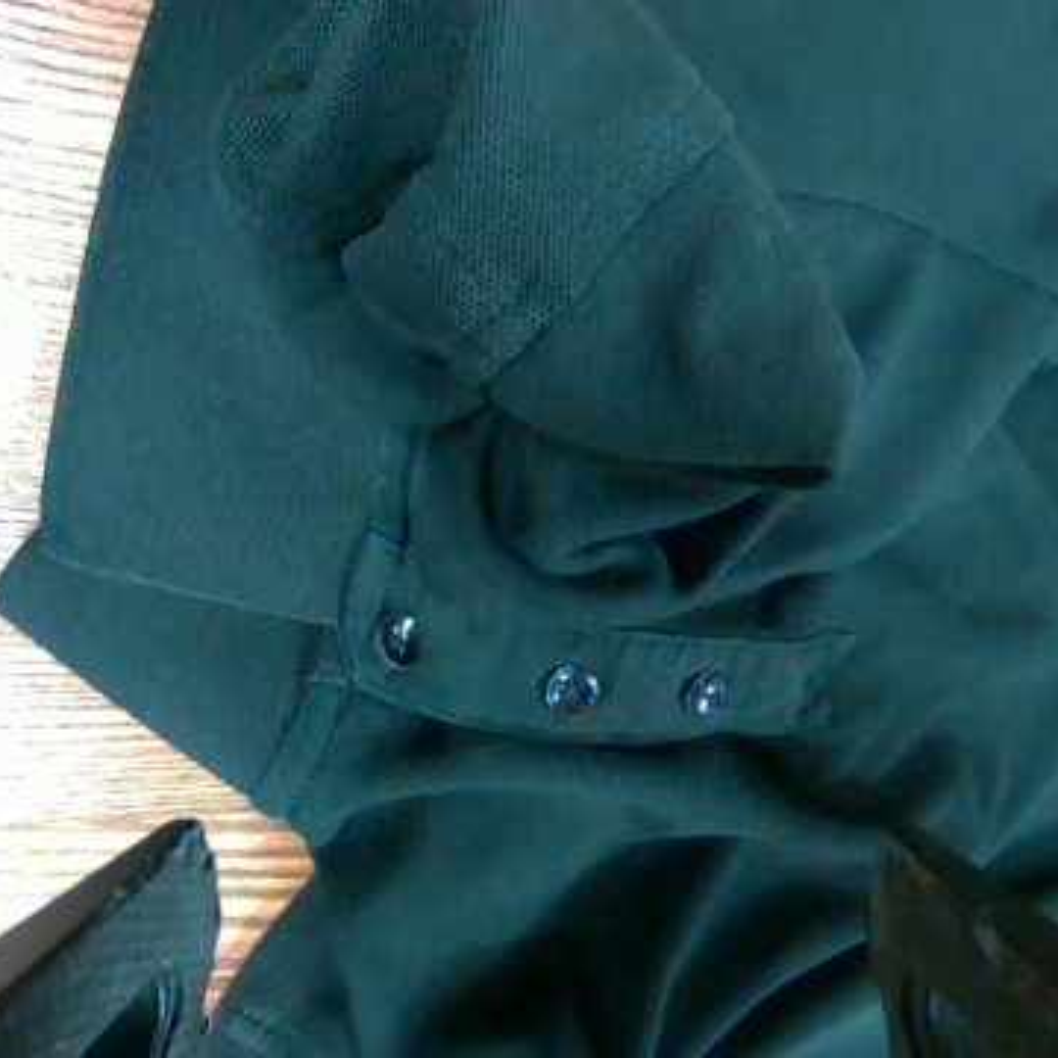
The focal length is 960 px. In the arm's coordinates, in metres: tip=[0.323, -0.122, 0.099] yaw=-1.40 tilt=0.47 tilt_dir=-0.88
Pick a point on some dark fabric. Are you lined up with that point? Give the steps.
Dark fabric: at (656, 409)
Spot straight below the gripper: (334, 590)
Gap right in the image ≈ 0.061 m
Gap up in the image ≈ 0.035 m
Image right, in the arm's axes = (cos(yaw), sin(yaw)) = (cos(-1.40), sin(-1.40)) = (0.170, -0.985)
Image up, in the arm's axes = (-sin(yaw), cos(yaw)) = (0.985, 0.170)
Move = gap right × image right + gap up × image up = 0.061 × (0.170, -0.985) + 0.035 × (0.985, 0.170) = (0.045, -0.054) m
Target = tip + move = (0.323, -0.122) + (0.045, -0.054) = (0.368, -0.176) m
Distance to move = √(0.045² + (-0.054)²) = 0.070 m
Lined up (within 0.02 m)? 0.070 ≥ 0.02, so no
